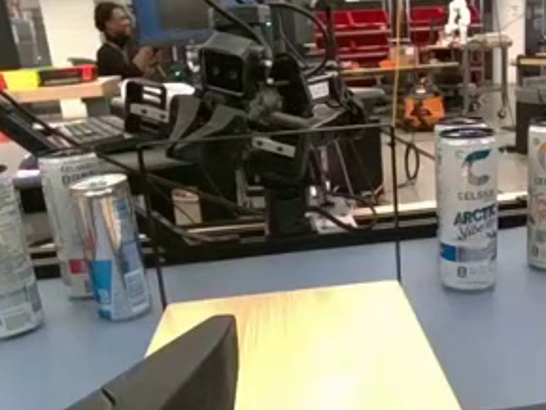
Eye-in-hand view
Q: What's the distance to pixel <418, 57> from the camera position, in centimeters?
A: ~468.5 cm
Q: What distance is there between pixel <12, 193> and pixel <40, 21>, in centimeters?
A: ~432.4 cm
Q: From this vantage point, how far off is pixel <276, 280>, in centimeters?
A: ~62.1 cm
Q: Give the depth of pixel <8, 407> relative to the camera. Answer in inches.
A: ~17.2 in
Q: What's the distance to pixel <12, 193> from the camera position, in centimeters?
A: ~59.9 cm
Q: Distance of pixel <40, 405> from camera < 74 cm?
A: yes
